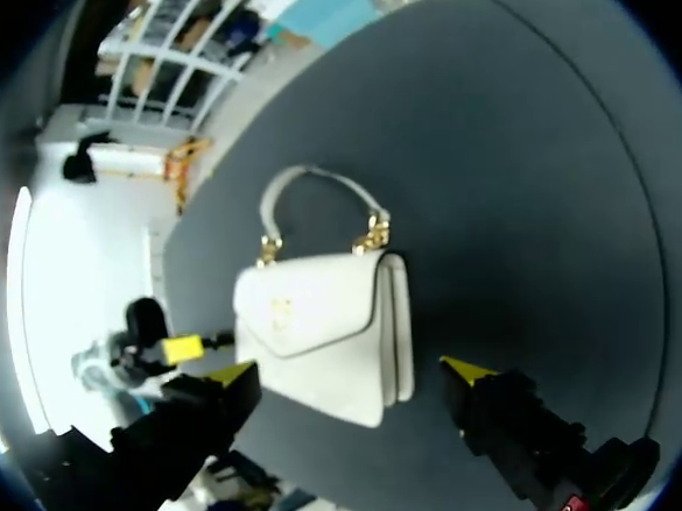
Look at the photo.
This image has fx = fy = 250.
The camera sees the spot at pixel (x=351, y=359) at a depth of 0.168 m.
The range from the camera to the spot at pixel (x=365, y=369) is 0.160 m.
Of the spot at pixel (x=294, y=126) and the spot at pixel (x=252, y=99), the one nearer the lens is the spot at pixel (x=294, y=126).
